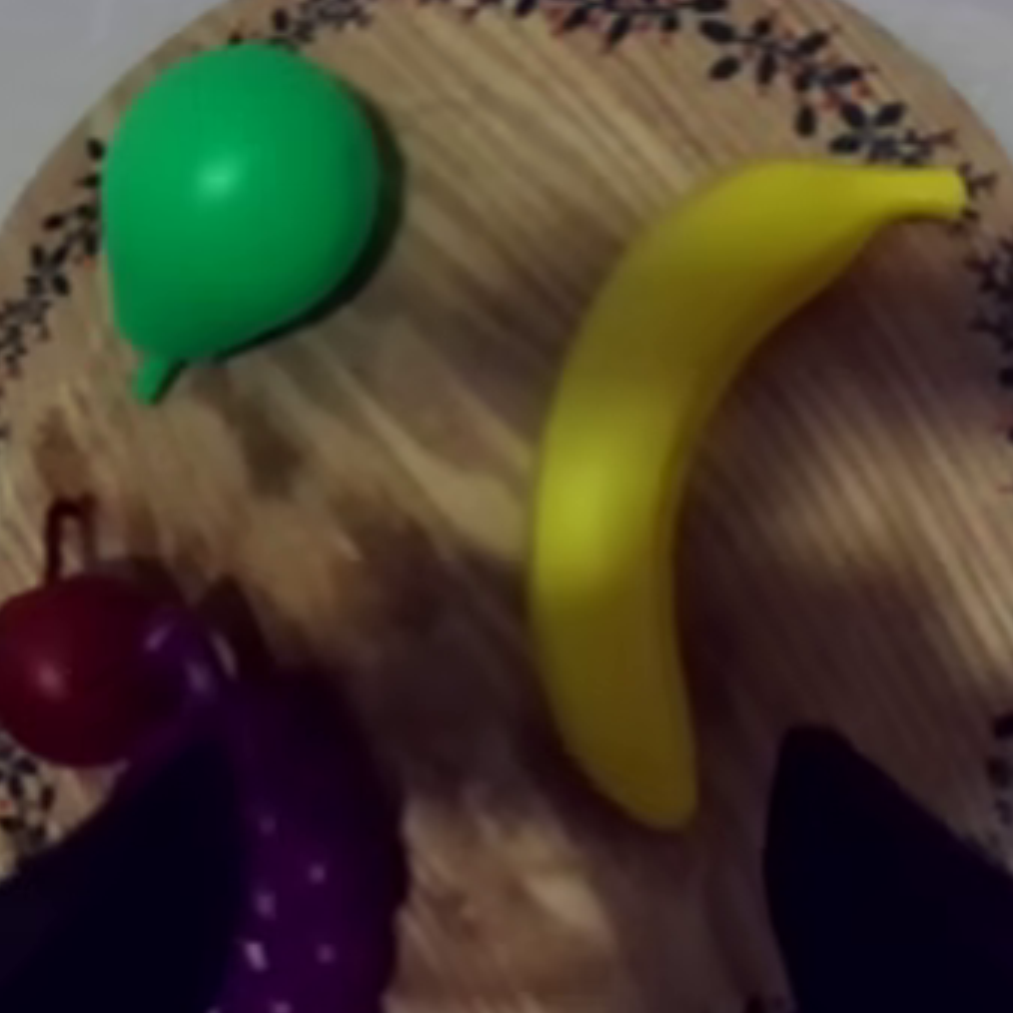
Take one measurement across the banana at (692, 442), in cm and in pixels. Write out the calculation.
Actual size: about 12.8 cm
Opposite edges: (562, 738), (818, 159)
Size in the image = sqrt((818 - 562)^2 + (738 - 159)^2) = 633 px
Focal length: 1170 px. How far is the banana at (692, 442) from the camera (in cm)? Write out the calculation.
Distance = focal length * actual size / size in the image = 1170 * 12.8 / 633 = 23.7 cm
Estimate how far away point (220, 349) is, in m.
0.260
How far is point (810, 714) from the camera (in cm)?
24.3
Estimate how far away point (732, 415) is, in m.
0.251
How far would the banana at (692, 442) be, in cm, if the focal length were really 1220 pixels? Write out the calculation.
Distance = focal length * actual size / size in the image = 1220 * 12.8 / 633 = 24.7 cm
